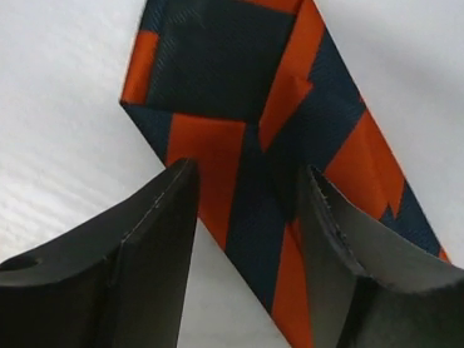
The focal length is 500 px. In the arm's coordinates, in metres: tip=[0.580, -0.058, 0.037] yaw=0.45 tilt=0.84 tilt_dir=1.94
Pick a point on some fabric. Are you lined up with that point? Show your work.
Fabric: pixel (238, 87)
Spot straight below the gripper: (245, 169)
Offset right in the picture ~ -0.002 m
Offset up in the picture ~ 0.026 m
Picture right, in the arm's axes = (cos(yaw), sin(yaw)) = (cos(0.45), sin(0.45)) = (0.900, 0.435)
Picture up, in the arm's axes = (-sin(yaw), cos(yaw)) = (-0.435, 0.900)
Move = offset right * picture right + offset up * picture up = -0.002 * (0.900, 0.435) + 0.026 * (-0.435, 0.900) = (-0.013, 0.023) m
Target = tip + move = (0.580, -0.058) + (-0.013, 0.023) = (0.567, -0.035) m
Distance to move = sqrt((-0.013)**2 + 0.023**2) = 0.026 m
Lined up (within 0.02 m)? 0.026 >= 0.02, so no
